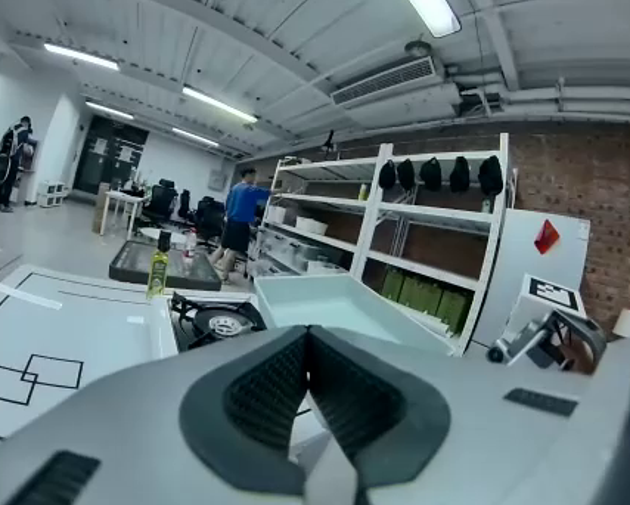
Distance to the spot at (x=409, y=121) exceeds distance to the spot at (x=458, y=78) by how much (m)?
0.78 meters
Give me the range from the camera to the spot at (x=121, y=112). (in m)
3.38 meters
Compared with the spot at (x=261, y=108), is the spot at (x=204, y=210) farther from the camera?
yes
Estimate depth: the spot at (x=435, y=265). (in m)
2.08 meters
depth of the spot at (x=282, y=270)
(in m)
2.88 meters
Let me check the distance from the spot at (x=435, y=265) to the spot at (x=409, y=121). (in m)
1.67 meters
